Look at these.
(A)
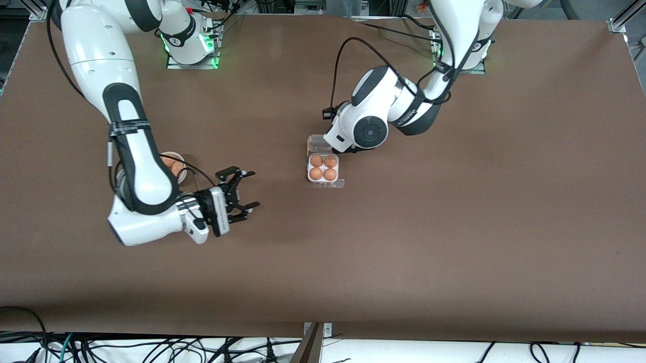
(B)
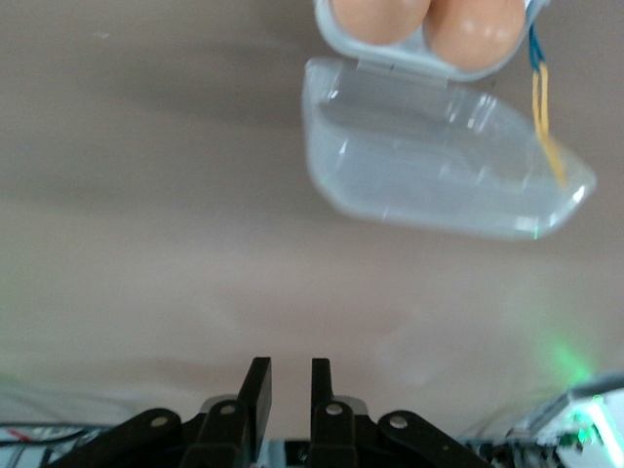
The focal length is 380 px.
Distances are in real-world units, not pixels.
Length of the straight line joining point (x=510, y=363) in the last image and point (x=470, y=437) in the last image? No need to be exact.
From point (x=510, y=363) in the last image to point (x=470, y=437) in the last image it is 0.32 meters.
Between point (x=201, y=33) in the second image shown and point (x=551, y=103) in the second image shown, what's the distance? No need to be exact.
Point (x=201, y=33) in the second image shown and point (x=551, y=103) in the second image shown sit about 0.22 meters from each other.
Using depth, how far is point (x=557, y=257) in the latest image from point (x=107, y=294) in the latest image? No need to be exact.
The Euclidean distance from point (x=557, y=257) in the latest image to point (x=107, y=294) in the latest image measures 0.43 meters.
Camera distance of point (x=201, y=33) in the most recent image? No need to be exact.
In camera coordinates, point (x=201, y=33) in the most recent image has a depth of 0.20 meters.
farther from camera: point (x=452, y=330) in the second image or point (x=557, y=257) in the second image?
Of point (x=452, y=330) in the second image and point (x=557, y=257) in the second image, the more distant from the viewpoint is point (x=452, y=330) in the second image.
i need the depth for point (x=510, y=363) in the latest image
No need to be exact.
The depth of point (x=510, y=363) in the latest image is 0.51 meters.
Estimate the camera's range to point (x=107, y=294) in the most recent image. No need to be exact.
Along the camera's viewing axis, point (x=107, y=294) in the most recent image is 0.36 meters out.
